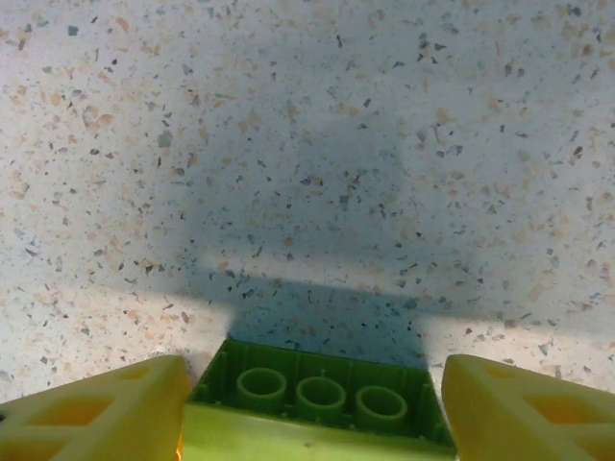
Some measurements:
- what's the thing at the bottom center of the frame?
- It's a green toy building brick with its hollow underside showing.
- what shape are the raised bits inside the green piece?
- round hollow tubes
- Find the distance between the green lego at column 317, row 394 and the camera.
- It's 9.6 centimetres away.
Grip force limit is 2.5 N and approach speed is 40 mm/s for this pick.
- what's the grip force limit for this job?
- The grip force limit is 2.5 N.
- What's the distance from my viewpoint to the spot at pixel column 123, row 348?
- It's roughly 12.2 centimetres from the lens.
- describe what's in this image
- A wrist camera view of a green toy brick, underside showing, between two yellowish gripper fingers above a pale speckled surface.
